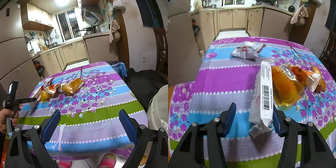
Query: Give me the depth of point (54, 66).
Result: ~1728 mm.
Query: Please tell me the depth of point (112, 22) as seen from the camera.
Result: ~822 mm.
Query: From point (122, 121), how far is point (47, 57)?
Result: ~1703 mm.
